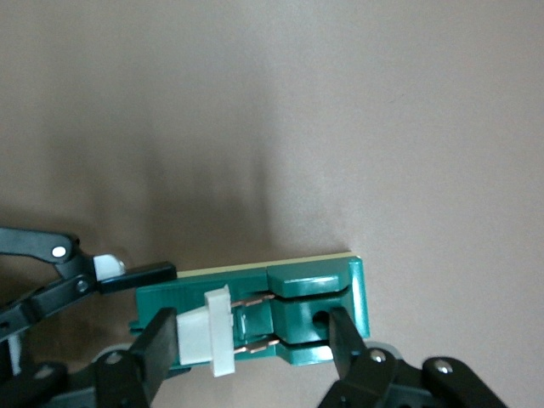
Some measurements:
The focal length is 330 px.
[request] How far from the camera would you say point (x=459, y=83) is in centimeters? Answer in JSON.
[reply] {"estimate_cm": 20.3}
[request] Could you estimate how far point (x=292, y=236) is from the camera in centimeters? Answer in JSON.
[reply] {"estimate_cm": 19.8}
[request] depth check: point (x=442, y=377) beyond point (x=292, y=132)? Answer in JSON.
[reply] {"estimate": false}
